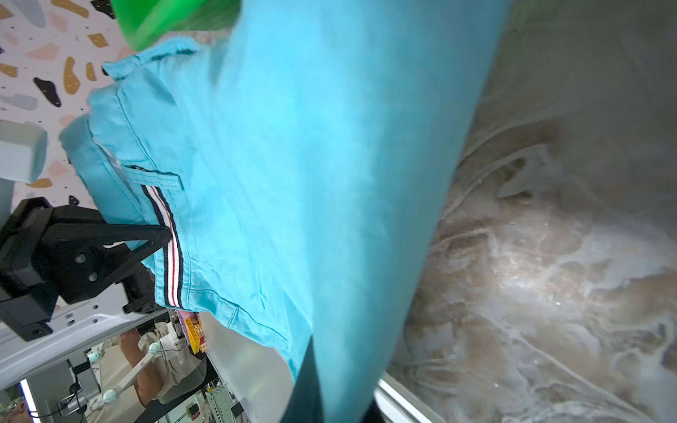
Input: depth from camera for the spot at (571, 37)
(Unit: cm)
Output: 10.3 centimeters
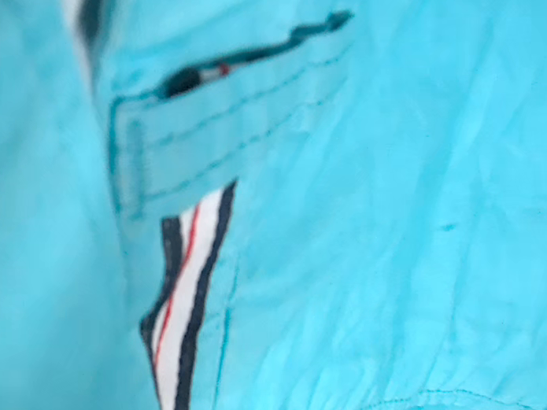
Input: depth from camera for the spot at (506, 257)
(Unit: cm)
Output: 17.5 centimeters
